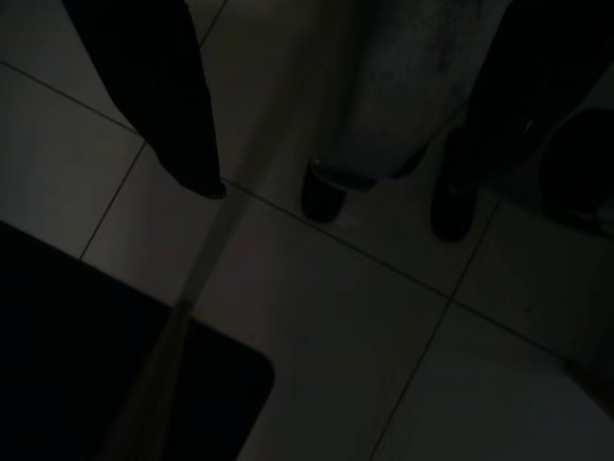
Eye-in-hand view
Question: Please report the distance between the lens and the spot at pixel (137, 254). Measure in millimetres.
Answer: Close to 646 mm.

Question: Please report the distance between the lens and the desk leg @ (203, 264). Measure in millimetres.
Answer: Close to 647 mm.

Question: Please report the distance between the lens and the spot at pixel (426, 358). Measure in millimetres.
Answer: Close to 651 mm.

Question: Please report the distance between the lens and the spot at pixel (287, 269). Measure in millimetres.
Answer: Close to 648 mm.

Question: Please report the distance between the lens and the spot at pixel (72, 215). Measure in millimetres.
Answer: Close to 646 mm.

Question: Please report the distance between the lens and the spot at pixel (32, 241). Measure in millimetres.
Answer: Close to 641 mm.

